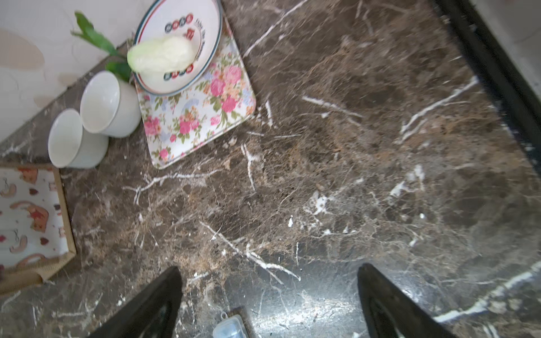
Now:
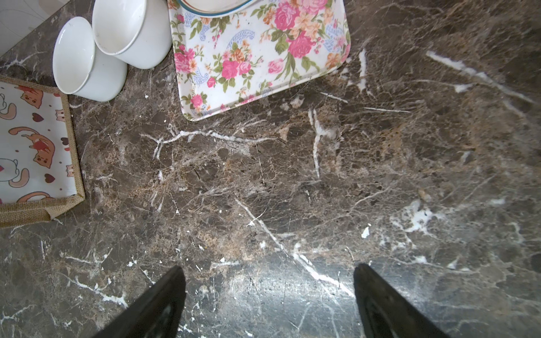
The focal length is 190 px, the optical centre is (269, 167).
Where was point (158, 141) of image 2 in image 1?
[137, 190]
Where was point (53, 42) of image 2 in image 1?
[47, 129]
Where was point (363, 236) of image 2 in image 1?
[289, 225]
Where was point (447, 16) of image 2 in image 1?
[308, 75]
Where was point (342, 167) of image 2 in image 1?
[268, 179]
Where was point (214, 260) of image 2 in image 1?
[189, 276]
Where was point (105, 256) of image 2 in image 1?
[96, 302]
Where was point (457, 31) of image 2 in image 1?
[315, 83]
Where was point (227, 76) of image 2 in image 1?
[184, 132]
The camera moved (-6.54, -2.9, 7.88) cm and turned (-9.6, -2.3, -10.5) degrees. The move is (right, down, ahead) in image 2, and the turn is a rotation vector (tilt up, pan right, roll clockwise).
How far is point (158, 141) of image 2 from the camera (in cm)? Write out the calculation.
Match in image 1: (137, 190)
Lens distortion: small
With the camera's turn undone = (137, 190) rotated by (9.6, 2.3, 10.5) degrees = (148, 135)
Disparity in x = 148 - 158 = -10 px
Pixels from centre = 148 - 269 = -121 px
Depth = (focal length · move right - pixels from centre · move ahead) / disparity = (190 · (-6.54) - (-121) · 7.88) / (-10) = (-1242.6 - (-953.48)) / (-10) = -289.12 / (-10) = 28.9 cm
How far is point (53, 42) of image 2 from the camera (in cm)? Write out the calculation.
Match in image 1: (47, 129)
Lens distortion: small, but non-square pixels can throw off triangulation
Depth by eye ≈ 40.0 cm
